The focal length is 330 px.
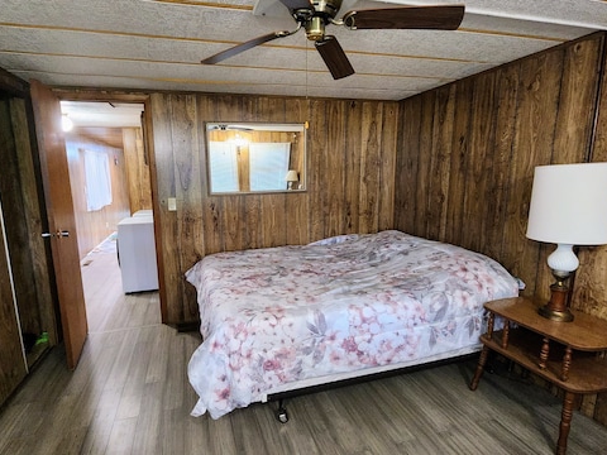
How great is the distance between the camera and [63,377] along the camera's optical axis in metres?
2.23

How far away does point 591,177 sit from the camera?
1685 mm

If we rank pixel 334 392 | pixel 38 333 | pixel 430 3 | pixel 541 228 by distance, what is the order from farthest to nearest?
pixel 38 333 → pixel 334 392 → pixel 541 228 → pixel 430 3

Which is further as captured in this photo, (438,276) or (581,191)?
(438,276)

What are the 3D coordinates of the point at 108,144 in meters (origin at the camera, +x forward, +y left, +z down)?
(7.25, 4.52, -1.91)

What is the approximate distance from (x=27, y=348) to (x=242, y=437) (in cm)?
202

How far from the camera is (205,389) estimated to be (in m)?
1.69

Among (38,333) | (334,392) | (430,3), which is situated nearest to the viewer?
(430,3)

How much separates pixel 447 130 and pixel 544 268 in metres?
1.33

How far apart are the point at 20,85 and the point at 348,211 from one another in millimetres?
2990

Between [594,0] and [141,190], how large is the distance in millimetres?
6728

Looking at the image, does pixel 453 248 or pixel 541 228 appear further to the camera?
pixel 453 248

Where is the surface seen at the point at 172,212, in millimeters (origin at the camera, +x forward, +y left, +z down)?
(2944, 1212, -133)

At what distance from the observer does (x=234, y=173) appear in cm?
319

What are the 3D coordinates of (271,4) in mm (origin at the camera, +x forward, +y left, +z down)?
(1361, 139, -923)

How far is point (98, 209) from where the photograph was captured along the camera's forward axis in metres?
6.47

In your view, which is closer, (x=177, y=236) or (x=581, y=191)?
(x=581, y=191)

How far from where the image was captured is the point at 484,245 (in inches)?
105

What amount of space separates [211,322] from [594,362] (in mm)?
2081

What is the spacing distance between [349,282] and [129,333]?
2072 mm

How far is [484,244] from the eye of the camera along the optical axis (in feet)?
8.73

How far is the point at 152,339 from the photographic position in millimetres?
2795

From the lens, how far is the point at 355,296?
205 centimetres
